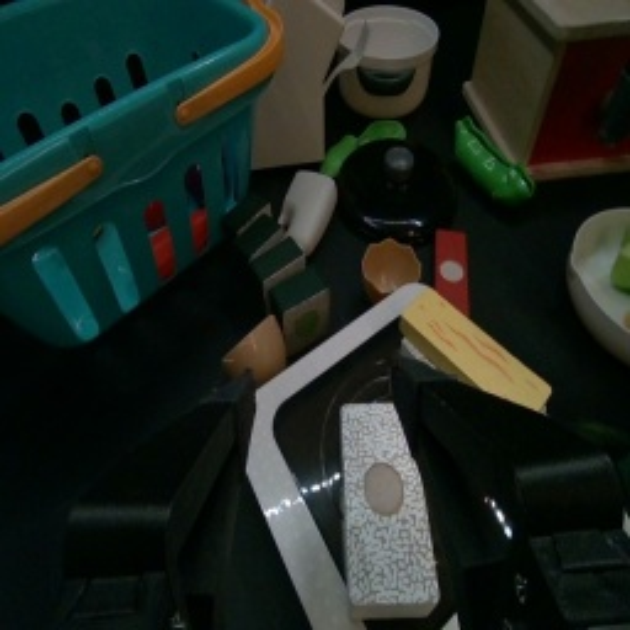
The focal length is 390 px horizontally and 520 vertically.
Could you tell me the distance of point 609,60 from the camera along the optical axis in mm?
338

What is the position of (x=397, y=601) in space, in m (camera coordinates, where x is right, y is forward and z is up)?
(0.036, 0.170, -0.095)

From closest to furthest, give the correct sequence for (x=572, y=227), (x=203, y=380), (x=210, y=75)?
(x=210, y=75)
(x=203, y=380)
(x=572, y=227)

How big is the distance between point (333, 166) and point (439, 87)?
19.9 centimetres

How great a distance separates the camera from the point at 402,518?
0.19m

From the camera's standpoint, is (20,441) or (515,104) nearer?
(20,441)

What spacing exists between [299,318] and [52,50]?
10.90 inches

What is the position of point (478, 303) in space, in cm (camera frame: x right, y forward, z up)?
(13.4, 31.9, 0.9)

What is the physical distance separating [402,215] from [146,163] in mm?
217

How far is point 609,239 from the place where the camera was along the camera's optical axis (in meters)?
0.33

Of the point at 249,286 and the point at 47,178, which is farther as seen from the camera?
the point at 249,286

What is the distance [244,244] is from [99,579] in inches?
9.74

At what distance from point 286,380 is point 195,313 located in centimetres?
11.4

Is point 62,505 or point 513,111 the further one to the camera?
point 513,111

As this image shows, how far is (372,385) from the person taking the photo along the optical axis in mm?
248

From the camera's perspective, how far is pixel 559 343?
0.30m

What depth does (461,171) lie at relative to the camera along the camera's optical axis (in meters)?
0.41

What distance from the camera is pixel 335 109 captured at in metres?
0.48

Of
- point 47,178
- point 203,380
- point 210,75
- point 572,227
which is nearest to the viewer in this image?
point 47,178

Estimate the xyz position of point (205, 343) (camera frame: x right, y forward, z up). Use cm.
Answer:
(-8.8, 30.6, -1.5)

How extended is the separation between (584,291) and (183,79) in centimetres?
30.0

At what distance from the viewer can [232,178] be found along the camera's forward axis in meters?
0.31

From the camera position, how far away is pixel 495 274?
335 mm
